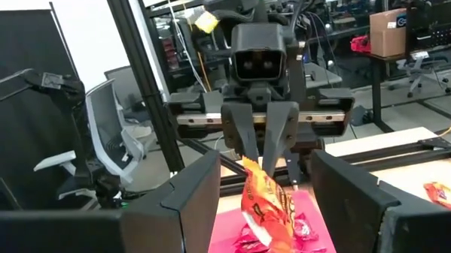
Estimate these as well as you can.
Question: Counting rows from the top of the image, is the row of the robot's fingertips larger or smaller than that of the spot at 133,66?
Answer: The row number is larger for the robot's fingertips.

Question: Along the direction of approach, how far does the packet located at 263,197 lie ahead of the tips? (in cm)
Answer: Along where the gripper points, the separation between its tips and the packet located at 263,197 is 4.4 cm.

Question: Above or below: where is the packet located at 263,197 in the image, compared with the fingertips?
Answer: The packet located at 263,197 appears below the fingertips in the image.

